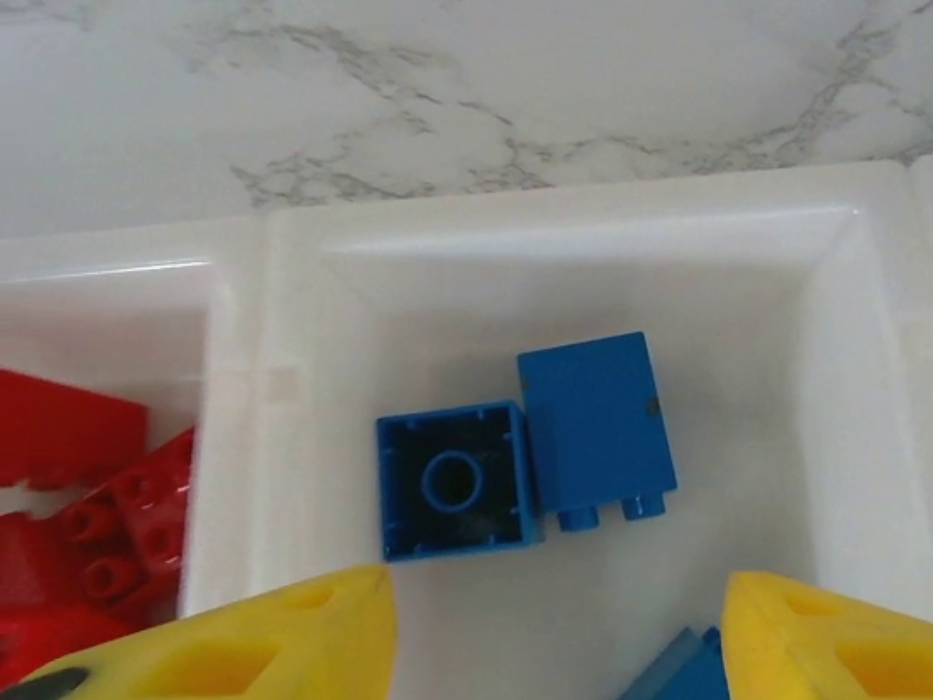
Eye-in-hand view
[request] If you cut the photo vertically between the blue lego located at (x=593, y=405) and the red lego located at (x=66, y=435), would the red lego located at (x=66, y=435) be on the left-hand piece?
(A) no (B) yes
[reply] B
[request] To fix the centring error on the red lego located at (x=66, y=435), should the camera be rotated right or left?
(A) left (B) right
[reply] A
